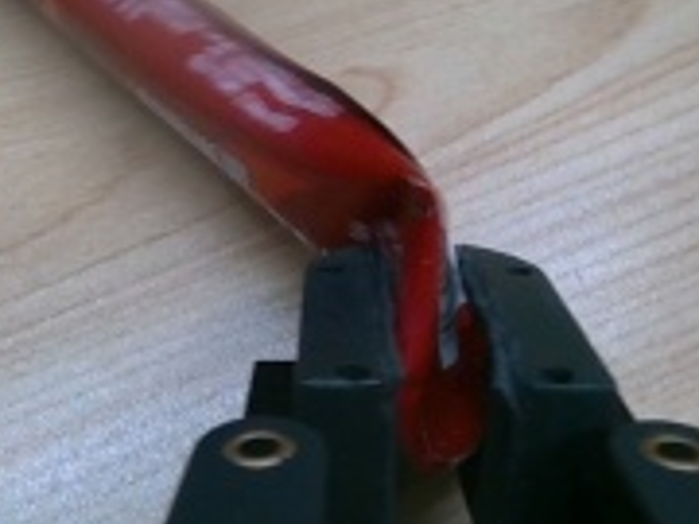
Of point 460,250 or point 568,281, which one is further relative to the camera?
point 568,281

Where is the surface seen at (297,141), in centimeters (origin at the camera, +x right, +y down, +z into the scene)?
(-0.6, -1.3, 9.4)

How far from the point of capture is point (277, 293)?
0.12 meters

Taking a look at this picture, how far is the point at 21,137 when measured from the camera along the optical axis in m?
0.13

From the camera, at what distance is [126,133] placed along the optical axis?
0.13 m

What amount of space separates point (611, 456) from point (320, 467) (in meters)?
0.02

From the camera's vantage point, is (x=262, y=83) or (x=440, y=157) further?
(x=440, y=157)

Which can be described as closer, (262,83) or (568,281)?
(262,83)

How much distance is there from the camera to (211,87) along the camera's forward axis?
0.326 feet

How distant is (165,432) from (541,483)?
53mm

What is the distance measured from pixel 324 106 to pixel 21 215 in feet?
0.18

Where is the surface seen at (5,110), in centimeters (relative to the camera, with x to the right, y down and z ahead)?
(-5.5, -2.4, 13.4)

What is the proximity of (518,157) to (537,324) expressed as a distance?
5.6cm

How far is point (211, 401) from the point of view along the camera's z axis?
0.11 metres

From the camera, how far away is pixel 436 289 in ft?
0.30

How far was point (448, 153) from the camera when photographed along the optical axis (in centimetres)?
13.4

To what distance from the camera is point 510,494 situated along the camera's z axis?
7.5 cm

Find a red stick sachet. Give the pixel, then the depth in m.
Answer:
[172, 29], 0.105 m
